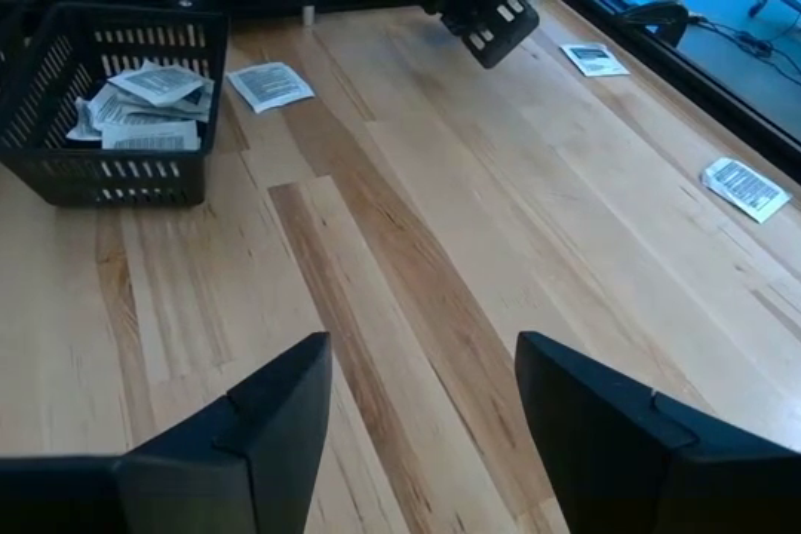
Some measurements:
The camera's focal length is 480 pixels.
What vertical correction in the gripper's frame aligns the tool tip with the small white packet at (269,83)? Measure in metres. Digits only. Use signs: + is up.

0.058

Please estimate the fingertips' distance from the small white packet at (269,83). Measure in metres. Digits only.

0.335

